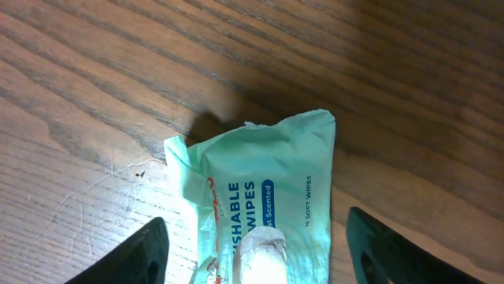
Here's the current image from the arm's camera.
Query: how much do i slide the jaws over and up or down so they're lined up on the mint wipes packet
[millimetres]
Result: Right 2 millimetres, then up 11 millimetres
Query: Can you tell how far the mint wipes packet is from the camera in millimetres?
Result: Approx. 114 millimetres
